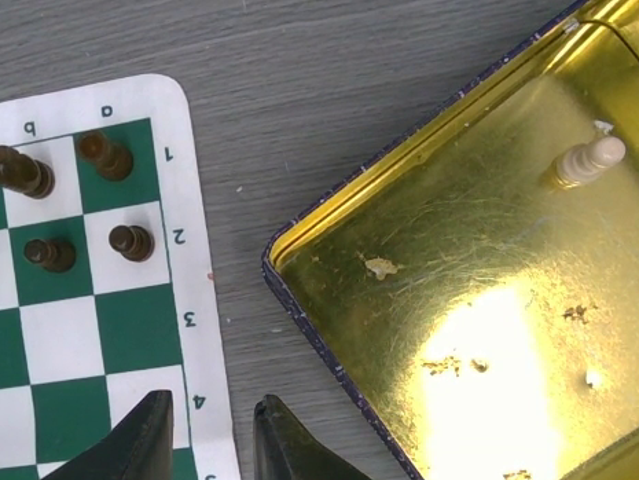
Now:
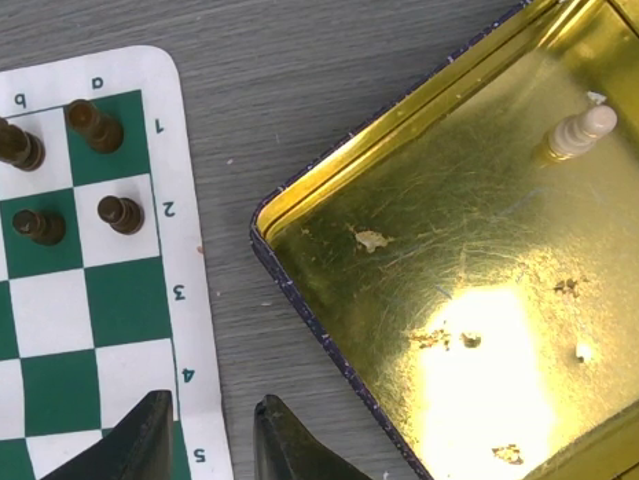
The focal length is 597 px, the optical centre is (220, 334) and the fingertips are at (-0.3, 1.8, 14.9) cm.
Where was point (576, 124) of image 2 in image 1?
[585, 153]
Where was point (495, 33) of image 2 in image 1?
[507, 66]
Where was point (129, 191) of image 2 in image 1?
[139, 219]
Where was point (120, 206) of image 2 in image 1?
[131, 235]
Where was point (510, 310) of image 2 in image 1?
[520, 336]
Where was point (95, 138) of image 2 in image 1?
[106, 166]
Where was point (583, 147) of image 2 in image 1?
[591, 176]
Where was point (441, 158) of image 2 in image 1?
[450, 186]
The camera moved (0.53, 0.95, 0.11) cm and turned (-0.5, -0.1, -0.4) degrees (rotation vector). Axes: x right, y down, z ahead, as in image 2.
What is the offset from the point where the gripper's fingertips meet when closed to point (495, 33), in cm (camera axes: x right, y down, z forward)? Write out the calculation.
Match in image 1: (507, 66)
Lens distortion: small
With the camera's turn undone = (507, 66) rotated by (0.5, 0.1, 0.4) degrees = (511, 62)
Disparity in y = 62 - 33 = 29 px
Pixels from centre = 62 - 334 = -272 px
Depth = (focal length × move down - pixels from centre × move ahead) / disparity = (597 × 0.95 - (-272) × 0.11) / 29 = (567.15 - (-29.92)) / 29 = 597.07 / 29 = 20.6 cm
Right of the camera ≈ 9.6 cm
Down from the camera ≈ -10.5 cm
From the fingertips = (right, down, depth) - fingertips = (9.6, -10.5, 20.6) - (-0.3, 1.8, 14.9) = (9.9, -12.3, 5.7) cm
Between the fingers? no
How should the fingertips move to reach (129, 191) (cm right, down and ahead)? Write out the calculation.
Match in image 1: (139, 219)
Lens distortion: small
With the camera's turn undone = (139, 219) rotated by (0.5, 0.1, 0.4) degrees = (141, 213)
Disparity in y = 213 - 191 = 22 px
Pixels from centre = 213 - 334 = -121 px
Depth = (focal length × move down - pixels from centre × move ahead) / disparity = (597 × 0.95 - (-121) × 0.11) / 22 = (567.15 - (-13.31)) / 22 = 580.46 / 22 = 26.4 cm
Right of the camera = (x - centre x) × depth / focal length = (129 - 220) × 26.4 / 597 = -4.0 cm
Down from the camera = (y - centre y) × depth / focal length = (191 - 334) × 26.4 / 597 = -6.3 cm
From the fingertips = (right, down, depth) - fingertips = (-4.0, -6.3, 26.4) - (-0.3, 1.8, 14.9) = (-3.7, -8.1, 11.5) cm
Between the fingers? no
